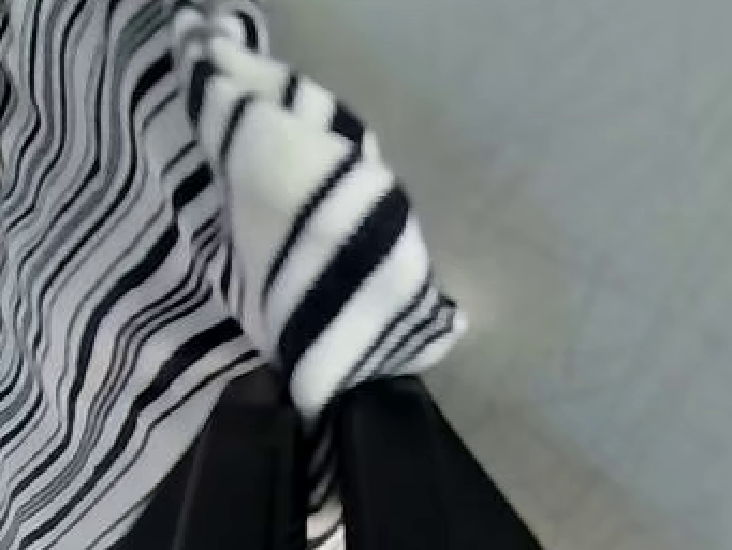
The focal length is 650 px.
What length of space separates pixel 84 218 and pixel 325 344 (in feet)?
0.334

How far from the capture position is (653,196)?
0.078 meters

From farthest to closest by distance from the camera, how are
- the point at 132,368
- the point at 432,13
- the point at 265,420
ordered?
the point at 132,368
the point at 432,13
the point at 265,420

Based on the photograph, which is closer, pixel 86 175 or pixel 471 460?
pixel 471 460

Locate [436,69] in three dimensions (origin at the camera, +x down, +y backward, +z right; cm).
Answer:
(-2.7, -9.2, 0.9)

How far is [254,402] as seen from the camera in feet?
0.223

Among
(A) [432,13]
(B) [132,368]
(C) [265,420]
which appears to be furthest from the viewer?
(B) [132,368]

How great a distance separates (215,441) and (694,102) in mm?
61

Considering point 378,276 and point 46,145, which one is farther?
point 46,145

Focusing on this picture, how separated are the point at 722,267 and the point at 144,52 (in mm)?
106

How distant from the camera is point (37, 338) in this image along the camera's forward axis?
0.568 ft

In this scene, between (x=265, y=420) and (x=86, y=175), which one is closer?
(x=265, y=420)

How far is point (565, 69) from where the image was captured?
3.29 inches

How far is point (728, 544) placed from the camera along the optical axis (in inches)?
2.86

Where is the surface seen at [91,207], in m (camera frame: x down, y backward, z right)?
(-0.016, -0.151, -0.066)

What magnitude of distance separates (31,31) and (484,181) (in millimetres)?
138

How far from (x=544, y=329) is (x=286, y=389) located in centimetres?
3.2

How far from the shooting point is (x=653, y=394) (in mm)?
77

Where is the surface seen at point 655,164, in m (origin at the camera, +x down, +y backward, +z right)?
(-0.012, -0.078, 0.031)

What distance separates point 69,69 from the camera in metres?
0.154

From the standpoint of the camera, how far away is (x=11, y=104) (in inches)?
7.01

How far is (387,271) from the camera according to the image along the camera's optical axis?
3.10 inches

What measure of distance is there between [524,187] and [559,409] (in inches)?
1.07
